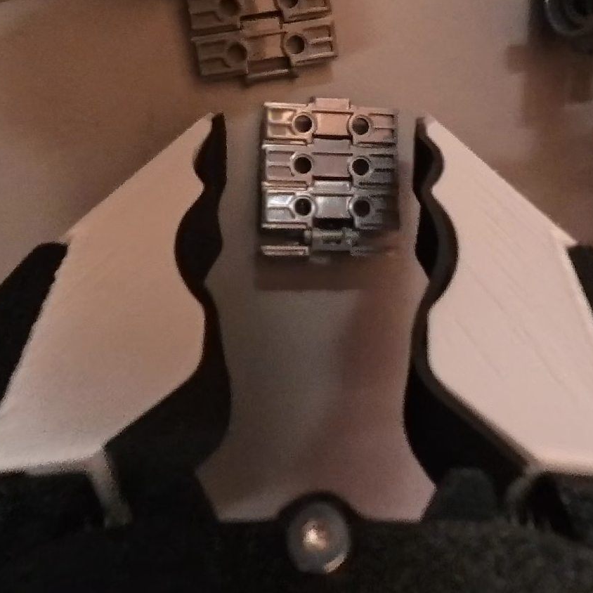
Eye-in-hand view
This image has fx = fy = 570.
How far is the point at (310, 18) from me, looking through this camera in centimeters?
Approx. 13.9 centimeters
Is the point at (253, 119) or is the point at (464, 421) the farther one from the camera?
The point at (253, 119)
Is it the point at (357, 480) or the point at (166, 429) that's farther from the camera?
The point at (357, 480)
Give me the depth of the point at (175, 110). Answer in centimeters.
Approx. 15.1 centimeters
What's the z-distance of the point at (132, 88) from the camera in centimeters?
Approx. 14.8 centimeters
